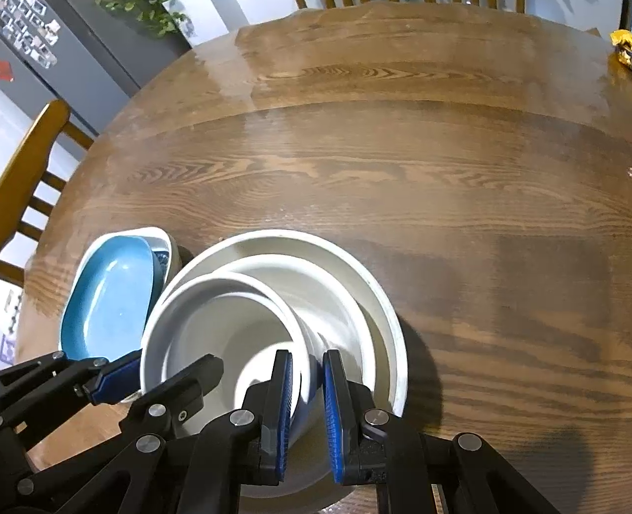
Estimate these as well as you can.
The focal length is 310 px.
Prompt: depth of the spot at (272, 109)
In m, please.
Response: 0.306

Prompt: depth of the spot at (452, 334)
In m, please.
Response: 0.163

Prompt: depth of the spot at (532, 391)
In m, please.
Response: 0.132

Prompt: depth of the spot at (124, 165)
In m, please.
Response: 0.366

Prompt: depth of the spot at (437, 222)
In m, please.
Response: 0.196

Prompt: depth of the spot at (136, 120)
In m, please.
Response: 0.431

